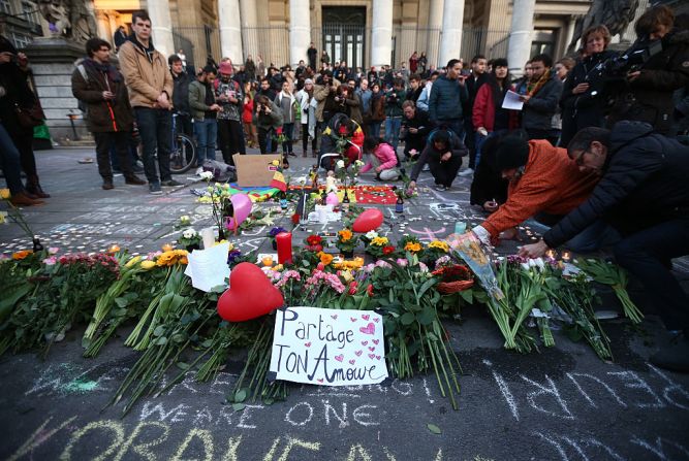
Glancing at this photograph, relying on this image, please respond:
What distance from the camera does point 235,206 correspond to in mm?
3471

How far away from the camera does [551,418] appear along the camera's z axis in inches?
63.5

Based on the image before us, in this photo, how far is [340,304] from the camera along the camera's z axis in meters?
2.02

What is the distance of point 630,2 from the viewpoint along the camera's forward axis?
8648mm

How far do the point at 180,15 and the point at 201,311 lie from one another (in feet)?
75.0

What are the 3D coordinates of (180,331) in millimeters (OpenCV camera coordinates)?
(-914, 563, 1969)

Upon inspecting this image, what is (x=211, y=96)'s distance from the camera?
698cm

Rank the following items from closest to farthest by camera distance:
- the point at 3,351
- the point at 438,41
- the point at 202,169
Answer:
1. the point at 3,351
2. the point at 202,169
3. the point at 438,41

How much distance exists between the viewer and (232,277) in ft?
5.99

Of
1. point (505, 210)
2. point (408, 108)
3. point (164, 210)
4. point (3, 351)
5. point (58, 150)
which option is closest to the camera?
point (3, 351)

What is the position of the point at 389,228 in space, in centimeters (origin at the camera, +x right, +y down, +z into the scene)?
(52, -2, 406)

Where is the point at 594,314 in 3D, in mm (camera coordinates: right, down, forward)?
(1595, 534, 2258)

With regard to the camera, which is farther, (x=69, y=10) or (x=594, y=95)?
(x=69, y=10)

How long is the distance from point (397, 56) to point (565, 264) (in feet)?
66.1

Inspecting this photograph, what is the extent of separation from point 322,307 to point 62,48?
14.2 metres

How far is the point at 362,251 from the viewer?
3.24 metres

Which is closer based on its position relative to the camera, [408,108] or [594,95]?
[594,95]

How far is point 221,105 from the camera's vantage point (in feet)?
22.7

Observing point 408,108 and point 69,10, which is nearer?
point 408,108

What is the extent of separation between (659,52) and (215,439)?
4703 millimetres

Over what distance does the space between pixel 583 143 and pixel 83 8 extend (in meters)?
15.9

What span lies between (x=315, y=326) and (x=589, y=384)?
1.44 meters

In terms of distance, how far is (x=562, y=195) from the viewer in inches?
126
